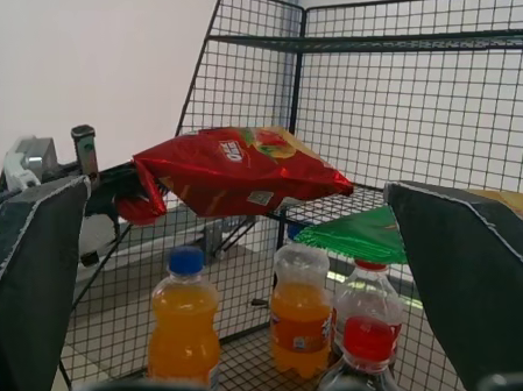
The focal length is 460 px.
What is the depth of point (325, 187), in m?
0.32
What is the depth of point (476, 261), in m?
0.07
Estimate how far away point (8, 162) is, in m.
0.29
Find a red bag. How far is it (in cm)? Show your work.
Position in the image: (227, 170)
Opposite edges: (152, 175), (333, 167)
Size in pixels = sqrt((333 - 152)**2 + (175 - 167)**2) = 181 px
True size ~ 13.2 cm
Depth = focal length * true size / size in pixels = 460 * 13.2 / 181 = 33.5 cm
